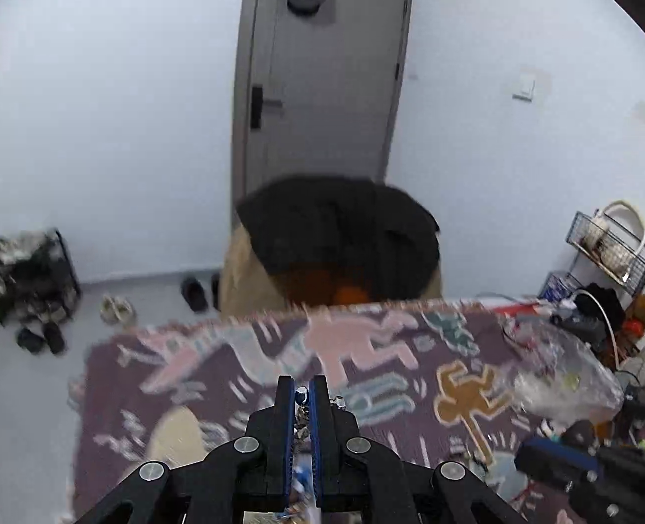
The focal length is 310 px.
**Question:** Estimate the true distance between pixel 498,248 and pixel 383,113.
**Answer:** 1002 mm

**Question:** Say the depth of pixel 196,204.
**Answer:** 1523 mm

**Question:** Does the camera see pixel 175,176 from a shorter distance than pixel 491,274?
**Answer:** No

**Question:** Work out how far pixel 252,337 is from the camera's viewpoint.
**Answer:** 446 mm

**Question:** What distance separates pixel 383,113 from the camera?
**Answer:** 1580 mm

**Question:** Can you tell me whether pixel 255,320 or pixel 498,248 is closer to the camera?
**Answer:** Pixel 255,320

